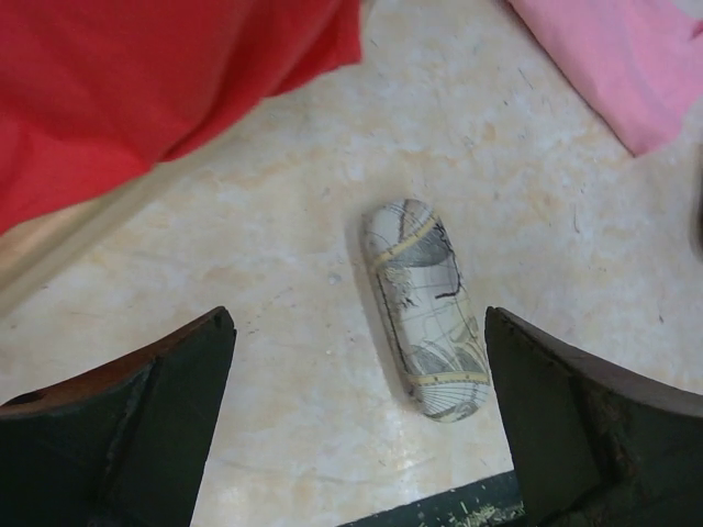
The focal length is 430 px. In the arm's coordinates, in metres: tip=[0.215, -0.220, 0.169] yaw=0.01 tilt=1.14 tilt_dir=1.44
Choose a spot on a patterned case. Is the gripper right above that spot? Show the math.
Patterned case: pixel (431, 324)
Going straight down, the gripper lands at: (294, 345)
Gap right in the picture ≈ 0.085 m
Gap up in the picture ≈ 0.013 m
Picture right, in the arm's axes = (cos(yaw), sin(yaw)) = (cos(0.01), sin(0.01)) = (1.000, 0.010)
Picture up, in the arm's axes = (-sin(yaw), cos(yaw)) = (-0.010, 1.000)
Move = gap right · picture right + gap up · picture up = 0.085 · (1.000, 0.010) + 0.013 · (-0.010, 1.000) = (0.085, 0.014) m
Goal = tip + move = (0.215, -0.220) + (0.085, 0.014) = (0.300, -0.206) m
Distance to move = √(0.085² + 0.014²) = 0.086 m
Lined up (within 0.02 m)? 0.086 ≥ 0.02, so no
